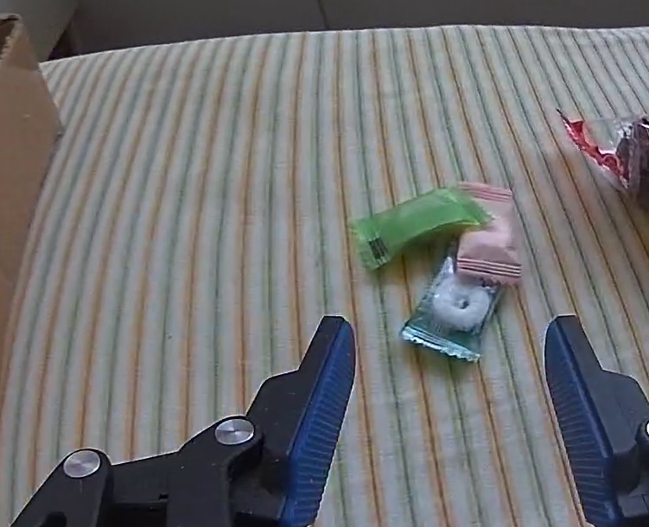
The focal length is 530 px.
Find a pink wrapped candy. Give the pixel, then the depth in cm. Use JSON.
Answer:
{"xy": [489, 244], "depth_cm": 17.5}

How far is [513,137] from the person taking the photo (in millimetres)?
214

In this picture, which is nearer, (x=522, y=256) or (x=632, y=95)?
(x=522, y=256)

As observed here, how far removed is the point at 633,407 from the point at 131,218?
18.6 cm

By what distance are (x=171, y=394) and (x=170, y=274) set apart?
0.149 feet

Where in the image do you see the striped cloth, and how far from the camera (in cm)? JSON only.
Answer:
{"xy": [201, 222], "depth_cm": 20.1}

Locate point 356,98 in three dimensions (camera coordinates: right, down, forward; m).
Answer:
(0.013, -0.074, 0.232)

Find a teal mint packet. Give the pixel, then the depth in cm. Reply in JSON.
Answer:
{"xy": [450, 309], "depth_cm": 16.5}

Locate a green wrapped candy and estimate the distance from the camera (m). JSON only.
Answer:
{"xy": [411, 222], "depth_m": 0.184}

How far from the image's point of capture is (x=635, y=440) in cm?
6.9

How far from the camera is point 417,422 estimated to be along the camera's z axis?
0.153m

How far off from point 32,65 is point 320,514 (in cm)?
21.0

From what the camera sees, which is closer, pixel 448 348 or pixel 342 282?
pixel 448 348

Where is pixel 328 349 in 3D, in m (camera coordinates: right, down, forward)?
(0.000, 0.017, 0.106)

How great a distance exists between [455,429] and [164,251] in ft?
0.392

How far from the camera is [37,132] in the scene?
21.1 cm

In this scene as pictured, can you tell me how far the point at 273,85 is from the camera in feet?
0.788

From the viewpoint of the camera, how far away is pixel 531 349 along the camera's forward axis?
16.2 centimetres

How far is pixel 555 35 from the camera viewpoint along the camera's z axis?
255mm

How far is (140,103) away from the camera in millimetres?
243

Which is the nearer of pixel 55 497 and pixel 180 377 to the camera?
pixel 55 497
